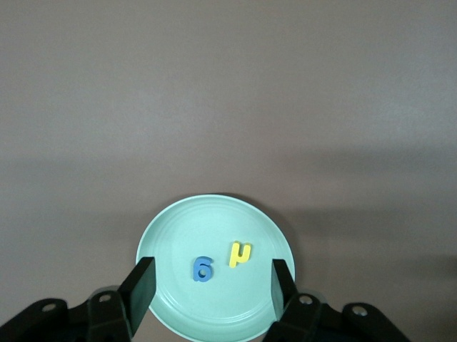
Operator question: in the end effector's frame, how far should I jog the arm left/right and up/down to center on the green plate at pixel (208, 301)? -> To center the green plate at pixel (208, 301) on the tool axis, the gripper moves 2.0 centimetres to the left and 12.7 centimetres down.
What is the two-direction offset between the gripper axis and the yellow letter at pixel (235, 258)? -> It's 1.7 centimetres to the right and 6.1 centimetres down.
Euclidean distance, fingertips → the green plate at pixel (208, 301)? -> Close to 23.6 centimetres.
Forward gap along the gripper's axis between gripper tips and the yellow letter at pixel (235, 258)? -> That'd be 18.3 centimetres.
